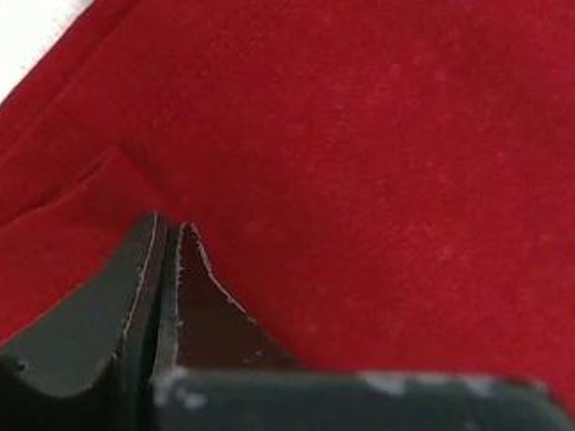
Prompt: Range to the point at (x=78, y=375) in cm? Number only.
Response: 7.0

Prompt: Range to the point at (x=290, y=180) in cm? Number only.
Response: 16.8

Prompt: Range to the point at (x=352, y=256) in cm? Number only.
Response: 18.0

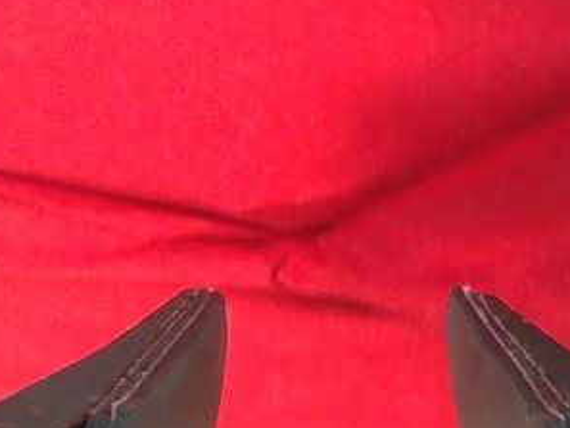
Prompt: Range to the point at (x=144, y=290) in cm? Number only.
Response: 23.2

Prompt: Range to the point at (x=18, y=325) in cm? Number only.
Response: 24.7

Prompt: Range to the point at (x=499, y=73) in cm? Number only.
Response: 18.6

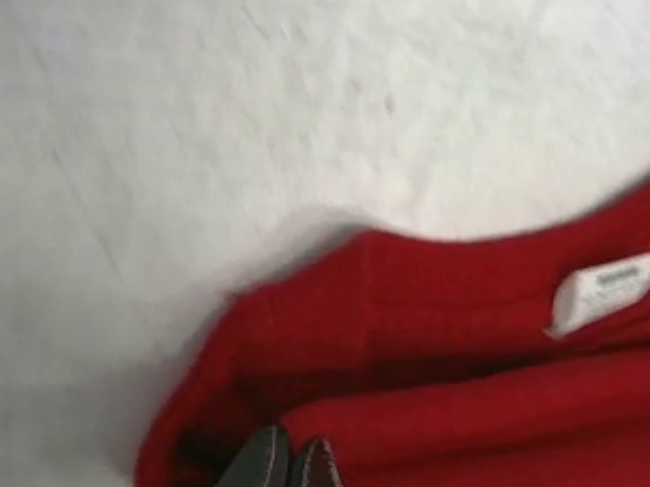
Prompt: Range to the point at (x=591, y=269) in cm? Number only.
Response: 20.6

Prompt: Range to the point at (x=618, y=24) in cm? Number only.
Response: 19.4

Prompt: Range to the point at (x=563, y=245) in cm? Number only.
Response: 20.1

